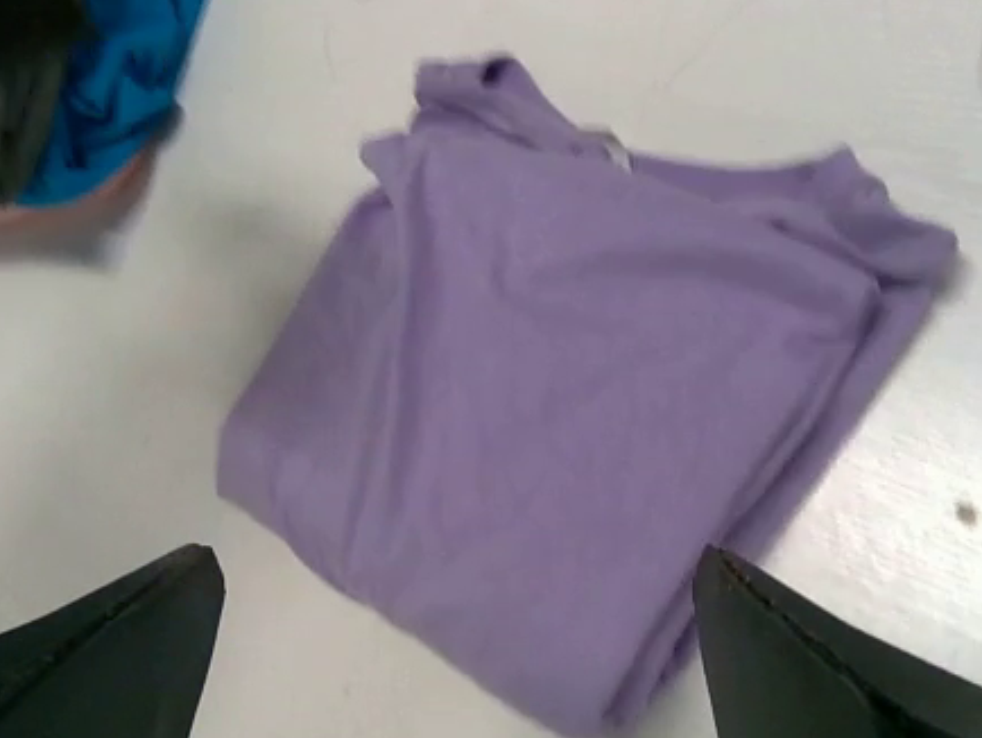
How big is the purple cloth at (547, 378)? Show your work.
Actual span ~ 21.6 cm
Edges: (387, 615), (690, 167)
Span in pixels = sqrt((690 - 387)**2 + (615 - 167)**2) = 541 px
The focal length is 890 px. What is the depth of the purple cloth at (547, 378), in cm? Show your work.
Distance from the camera = focal length * actual span / span in pixels = 890 * 21.6 / 541 = 35.5 cm
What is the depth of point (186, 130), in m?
0.53
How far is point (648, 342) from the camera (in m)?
0.32
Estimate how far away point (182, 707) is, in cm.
13.3
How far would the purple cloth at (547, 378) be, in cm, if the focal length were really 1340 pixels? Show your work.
Distance from the camera = focal length * actual span / span in pixels = 1340 * 21.6 / 541 = 53.5 cm
